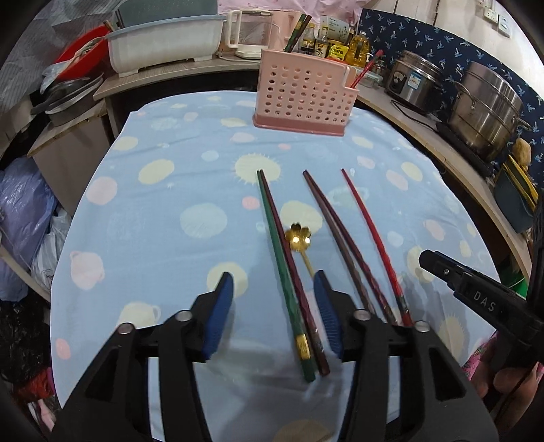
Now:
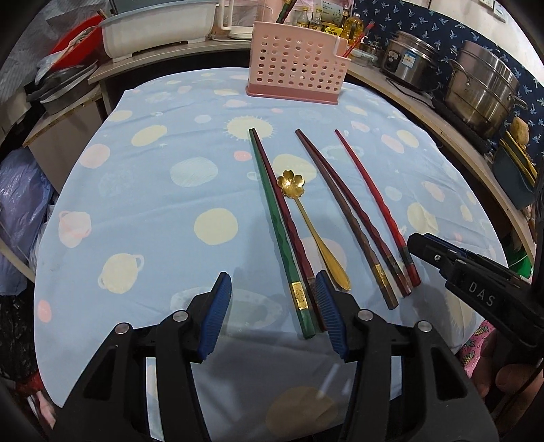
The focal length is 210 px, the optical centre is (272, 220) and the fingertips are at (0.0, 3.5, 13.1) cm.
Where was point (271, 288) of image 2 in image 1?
[279, 341]
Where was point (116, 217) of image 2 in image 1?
[129, 264]
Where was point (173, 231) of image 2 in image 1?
[187, 284]
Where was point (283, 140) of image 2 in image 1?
[291, 184]
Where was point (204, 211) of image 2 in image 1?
[215, 265]
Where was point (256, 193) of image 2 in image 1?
[264, 246]
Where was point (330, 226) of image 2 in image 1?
[334, 280]
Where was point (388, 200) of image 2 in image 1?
[389, 246]
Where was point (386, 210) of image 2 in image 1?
[386, 259]
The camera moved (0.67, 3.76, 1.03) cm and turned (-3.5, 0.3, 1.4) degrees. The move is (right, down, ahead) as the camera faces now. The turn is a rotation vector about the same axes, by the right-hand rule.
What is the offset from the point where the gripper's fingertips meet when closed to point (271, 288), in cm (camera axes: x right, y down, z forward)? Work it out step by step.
Match in image 1: (279, 341)
Lens distortion: too large to triangulate
Depth by eye ≈ 14.1 cm
Right of the camera ≈ 0.0 cm
Down from the camera ≈ 4.7 cm
Offset = (right, down, depth) - fingertips = (0.0, 4.7, 14.1) - (0.0, 3.5, 13.1) = (0.0, 1.2, 1.0) cm
Between the fingers? maybe
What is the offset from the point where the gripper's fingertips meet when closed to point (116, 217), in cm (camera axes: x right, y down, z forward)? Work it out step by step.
Match in image 1: (129, 264)
Lens distortion: too large to triangulate
Depth by eye ≈ 15.2 cm
Right of the camera ≈ -14.2 cm
Down from the camera ≈ -0.3 cm
Offset = (right, down, depth) - fingertips = (-14.2, -0.3, 15.2) - (0.0, 3.5, 13.1) = (-14.2, -3.8, 2.1) cm
Between the fingers? no
